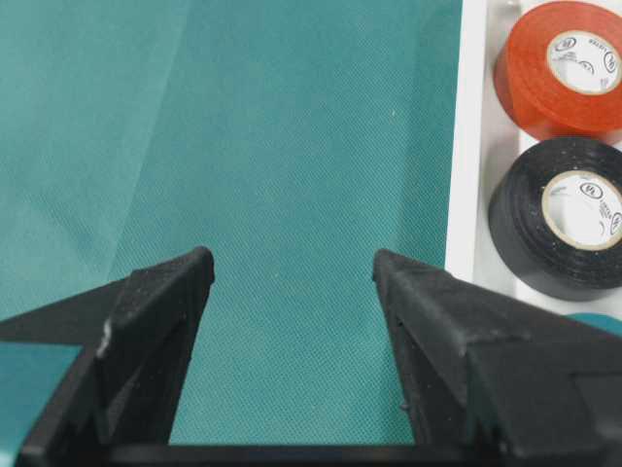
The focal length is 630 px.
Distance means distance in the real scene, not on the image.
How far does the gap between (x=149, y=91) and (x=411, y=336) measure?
209 mm

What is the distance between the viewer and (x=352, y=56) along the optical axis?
1.016 ft

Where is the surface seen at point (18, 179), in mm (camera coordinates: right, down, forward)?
(-125, -27, 274)

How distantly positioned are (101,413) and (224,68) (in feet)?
0.765

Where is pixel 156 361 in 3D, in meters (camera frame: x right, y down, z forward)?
(-0.030, 0.023, 0.124)

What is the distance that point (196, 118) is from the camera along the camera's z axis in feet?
0.957

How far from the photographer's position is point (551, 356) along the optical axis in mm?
85

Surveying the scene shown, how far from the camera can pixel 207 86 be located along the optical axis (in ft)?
0.979

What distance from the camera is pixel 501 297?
11.3cm

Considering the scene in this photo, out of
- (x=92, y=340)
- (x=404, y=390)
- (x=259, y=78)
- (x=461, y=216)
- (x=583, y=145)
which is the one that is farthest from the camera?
(x=259, y=78)

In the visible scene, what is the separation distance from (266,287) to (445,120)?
0.118 m

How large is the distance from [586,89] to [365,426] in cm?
19.6

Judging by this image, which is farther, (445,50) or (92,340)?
(445,50)

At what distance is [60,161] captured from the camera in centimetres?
27.9

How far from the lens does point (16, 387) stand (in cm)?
7.8

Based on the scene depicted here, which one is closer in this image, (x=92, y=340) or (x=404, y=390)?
(x=92, y=340)

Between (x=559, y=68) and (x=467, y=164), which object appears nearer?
(x=467, y=164)

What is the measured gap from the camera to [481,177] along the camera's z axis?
286 mm

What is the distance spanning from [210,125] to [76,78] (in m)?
0.067

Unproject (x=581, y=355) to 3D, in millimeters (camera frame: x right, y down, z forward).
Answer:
(37, 15, 85)

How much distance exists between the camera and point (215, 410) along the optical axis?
246 millimetres

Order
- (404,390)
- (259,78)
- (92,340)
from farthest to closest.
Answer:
(259,78) > (404,390) > (92,340)
